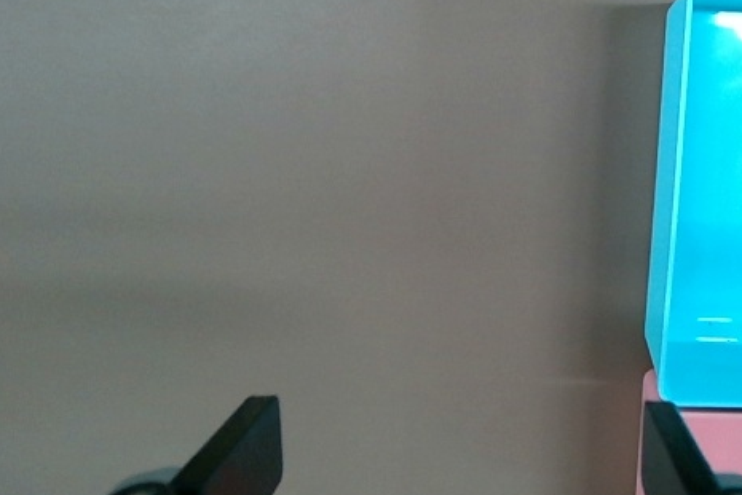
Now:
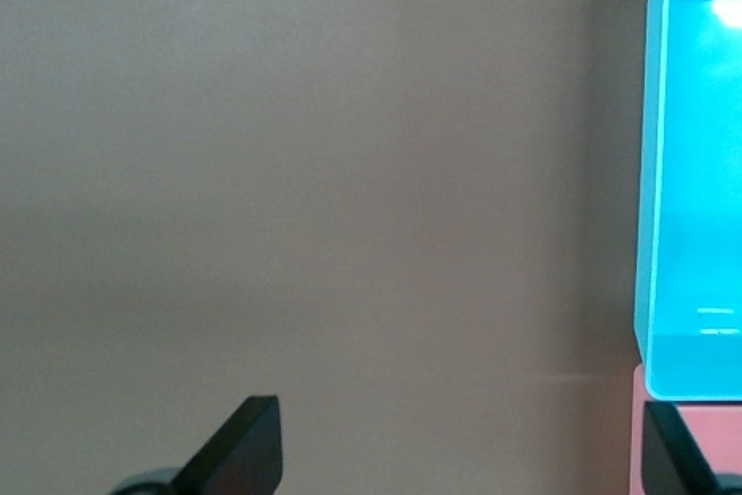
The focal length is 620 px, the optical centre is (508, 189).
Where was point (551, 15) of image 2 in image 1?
[572, 25]
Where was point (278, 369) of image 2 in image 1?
[292, 367]
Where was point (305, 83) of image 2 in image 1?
[328, 86]
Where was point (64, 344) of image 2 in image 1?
[81, 336]
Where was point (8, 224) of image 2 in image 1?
[30, 216]
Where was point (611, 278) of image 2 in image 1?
[624, 285]
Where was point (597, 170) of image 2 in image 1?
[613, 178]
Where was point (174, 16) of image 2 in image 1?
[201, 16]
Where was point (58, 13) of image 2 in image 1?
[87, 10]
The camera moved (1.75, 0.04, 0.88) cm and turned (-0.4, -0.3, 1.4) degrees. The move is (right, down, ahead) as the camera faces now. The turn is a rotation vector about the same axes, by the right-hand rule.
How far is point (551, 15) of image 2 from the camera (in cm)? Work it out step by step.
In image 1: (572, 25)
Lens distortion: small
With the camera's turn undone = (572, 25) rotated by (0.4, 0.3, -1.4) degrees = (571, 19)
Shift in x = 571 - 551 = 20 px
Pixels from centre = 571 - 508 = 63 px
Depth = (focal length × move right - pixels from centre × move ahead) / shift = (620 × 1.75 - 63 × 0.88) / 20 = (1085 - 55.44) / 20 = 1029.56 / 20 = 51.5 cm
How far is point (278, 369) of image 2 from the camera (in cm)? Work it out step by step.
In image 1: (292, 367)
Lens distortion: small
With the camera's turn undone = (292, 367) rotated by (0.4, 0.3, -1.4) degrees = (300, 367)
Shift in x = 300 - 278 = 22 px
Pixels from centre = 300 - 508 = -208 px
Depth = (focal length × move right - pixels from centre × move ahead) / shift = (620 × 1.75 - (-208) × 0.88) / 22 = (1085 - (-183.04)) / 22 = 1268.04 / 22 = 57.6 cm
